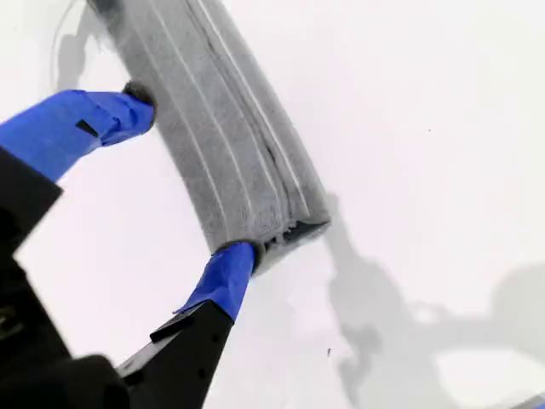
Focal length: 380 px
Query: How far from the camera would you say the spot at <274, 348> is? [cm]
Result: 26.5 cm
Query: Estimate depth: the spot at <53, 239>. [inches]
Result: 15.7 in
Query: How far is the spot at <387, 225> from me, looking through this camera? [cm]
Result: 22.2 cm
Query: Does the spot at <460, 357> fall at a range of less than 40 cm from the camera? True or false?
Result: true
